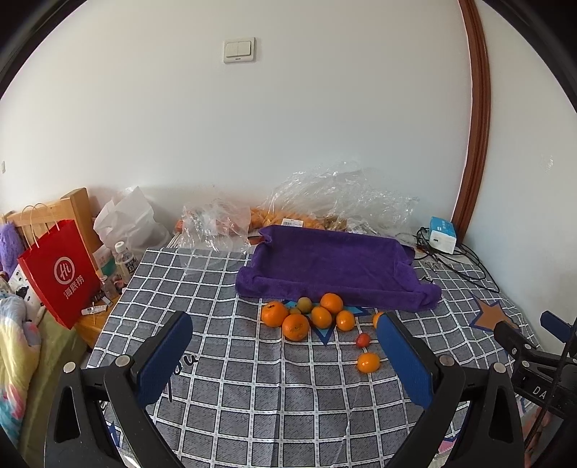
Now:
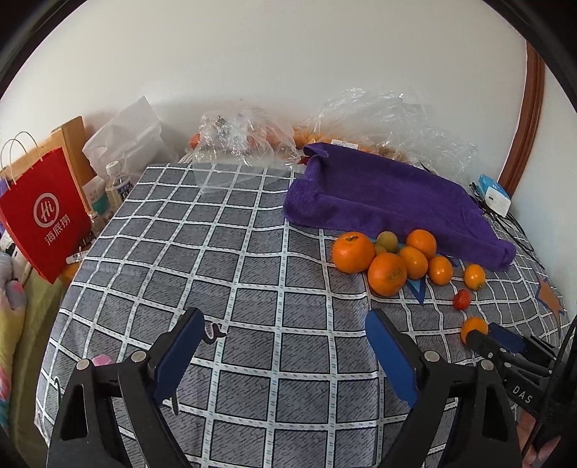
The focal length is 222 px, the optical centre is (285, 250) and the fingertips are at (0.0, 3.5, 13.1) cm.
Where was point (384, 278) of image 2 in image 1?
[290, 330]
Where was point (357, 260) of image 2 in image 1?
[274, 319]
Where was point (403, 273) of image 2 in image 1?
[305, 326]
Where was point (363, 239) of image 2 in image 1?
[278, 307]
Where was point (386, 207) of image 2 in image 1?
[312, 276]
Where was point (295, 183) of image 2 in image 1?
[241, 270]
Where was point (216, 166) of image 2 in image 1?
[195, 251]
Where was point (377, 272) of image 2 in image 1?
[286, 326]
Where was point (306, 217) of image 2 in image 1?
[250, 291]
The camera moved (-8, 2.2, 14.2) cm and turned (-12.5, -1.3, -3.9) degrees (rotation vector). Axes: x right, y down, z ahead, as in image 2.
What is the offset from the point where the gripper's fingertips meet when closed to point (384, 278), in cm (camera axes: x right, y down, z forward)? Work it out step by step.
Match in image 1: (290, 330)
Lens distortion: too large to triangulate
Estimated depth: about 18.2 cm
Right of the camera: about 8.8 cm
Down from the camera: about 2.5 cm
Offset = (right, down, depth) - fingertips = (8.8, 2.5, 18.2) - (0.0, 3.5, 13.1) = (8.8, -1.0, 5.1) cm
Would the fingertips close on that exact spot? no
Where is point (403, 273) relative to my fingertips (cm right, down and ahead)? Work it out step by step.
Match in image 1: (305, 326)
Lens distortion: too large to triangulate
Estimated depth: about 18.5 cm
Right of the camera: about 11.0 cm
Down from the camera: about 2.1 cm
Offset = (right, down, depth) - fingertips = (11.0, 2.1, 18.5) - (0.0, 3.5, 13.1) = (11.0, -1.4, 5.4) cm
Would the fingertips close on that exact spot? no
